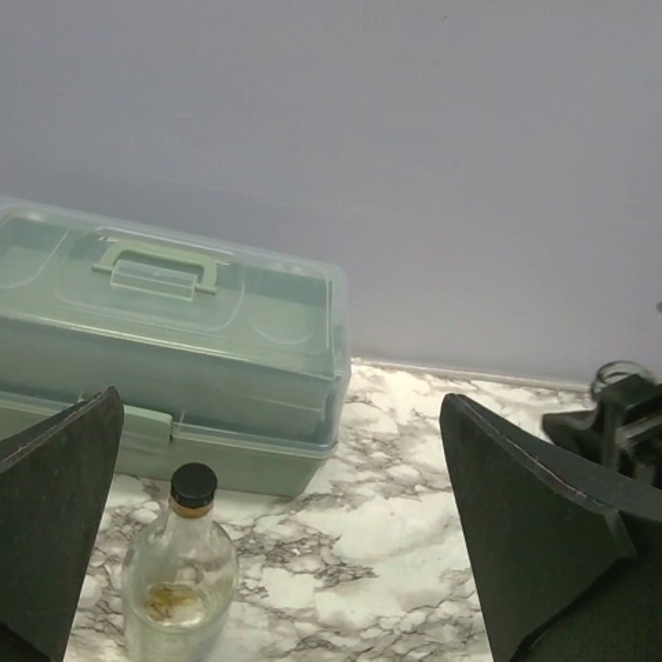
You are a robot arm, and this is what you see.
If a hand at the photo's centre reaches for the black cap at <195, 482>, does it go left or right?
left

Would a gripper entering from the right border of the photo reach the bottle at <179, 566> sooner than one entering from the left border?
no

